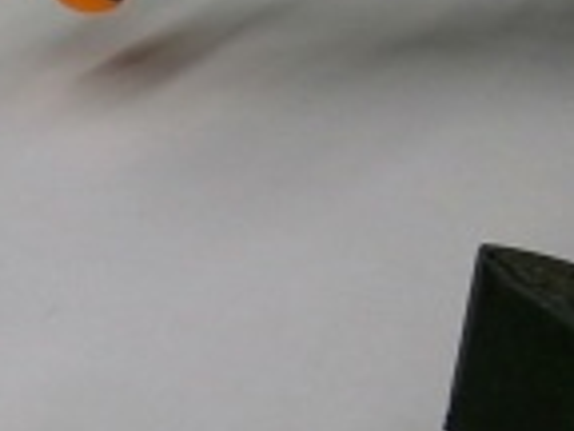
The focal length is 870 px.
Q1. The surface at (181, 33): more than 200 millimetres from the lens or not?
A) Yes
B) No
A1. A)

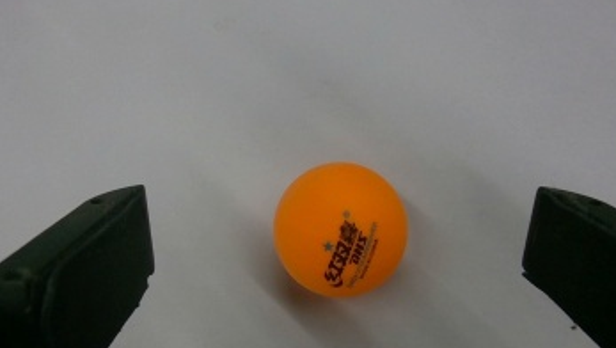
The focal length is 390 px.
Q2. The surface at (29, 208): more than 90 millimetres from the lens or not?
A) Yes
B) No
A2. A)

